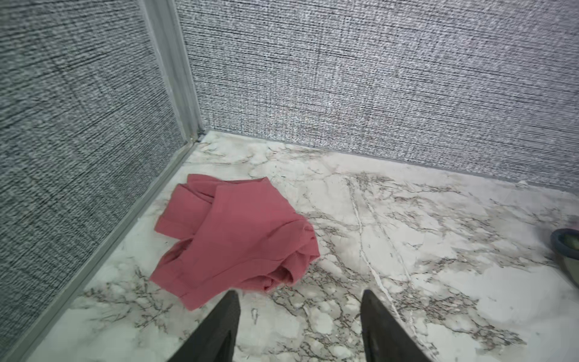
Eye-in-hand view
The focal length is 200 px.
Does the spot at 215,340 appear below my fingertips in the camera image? yes
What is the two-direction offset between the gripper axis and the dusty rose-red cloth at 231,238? left: 85 mm, down: 91 mm
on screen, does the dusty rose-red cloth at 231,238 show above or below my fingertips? above
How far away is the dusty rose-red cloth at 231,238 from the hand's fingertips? 196 mm
